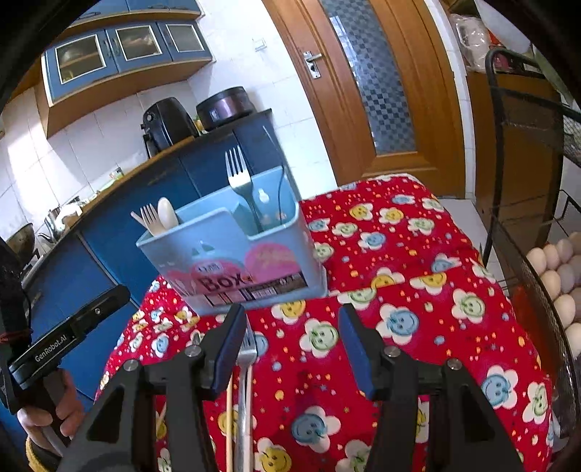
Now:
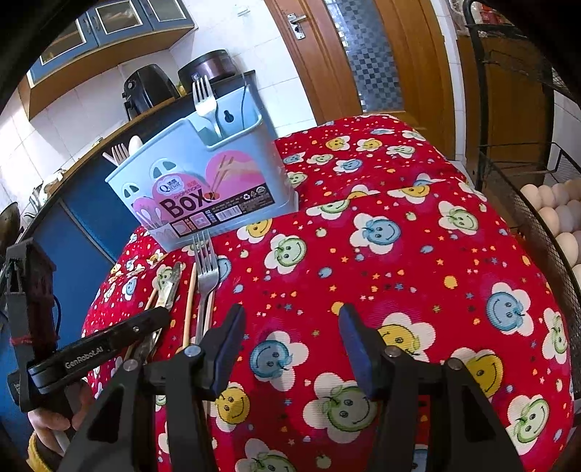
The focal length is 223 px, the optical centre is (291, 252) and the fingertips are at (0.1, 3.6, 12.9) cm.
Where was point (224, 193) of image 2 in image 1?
[261, 278]
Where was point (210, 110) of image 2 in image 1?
[244, 184]
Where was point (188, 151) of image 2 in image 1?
[228, 239]
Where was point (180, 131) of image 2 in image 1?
[221, 220]
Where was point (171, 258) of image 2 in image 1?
[205, 325]
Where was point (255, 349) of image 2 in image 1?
[296, 420]
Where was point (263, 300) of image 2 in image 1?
[300, 379]
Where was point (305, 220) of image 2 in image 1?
[336, 307]
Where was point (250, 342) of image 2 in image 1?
[291, 414]
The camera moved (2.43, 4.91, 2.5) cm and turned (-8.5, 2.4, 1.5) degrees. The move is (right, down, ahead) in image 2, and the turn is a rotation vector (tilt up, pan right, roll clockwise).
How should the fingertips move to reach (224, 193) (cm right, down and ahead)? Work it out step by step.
Match in image 1: (261, 278)
Lens distortion: small
Without the rotation = (261, 278) rotated by (8.5, -2.4, -1.5) degrees = (252, 246)
Disparity in y = 246 - 193 = 53 px
Pixels from centre = 246 - 252 = -6 px
Depth = (focal length * move down - pixels from centre * move ahead) / disparity = (223 * 4.91 - (-6) * 2.5) / 53 = (1094.93 - (-15)) / 53 = 1109.93 / 53 = 20.9 cm
Right of the camera ~ -6.6 cm
Down from the camera ~ -5.8 cm
Offset = (right, down, depth) - fingertips = (-6.6, -5.8, 20.9) - (0.1, 3.6, 12.9) = (-6.7, -9.4, 8.0) cm
Between the fingers? no
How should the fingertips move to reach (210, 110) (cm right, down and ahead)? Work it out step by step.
Match in image 1: (244, 184)
Lens distortion: too large to triangulate
Estimated depth ~ 19.0 cm
Right of the camera ~ -8.5 cm
Down from the camera ~ -15.0 cm
Offset = (right, down, depth) - fingertips = (-8.5, -15.0, 19.0) - (0.1, 3.6, 12.9) = (-8.6, -18.6, 6.1) cm
Between the fingers? no
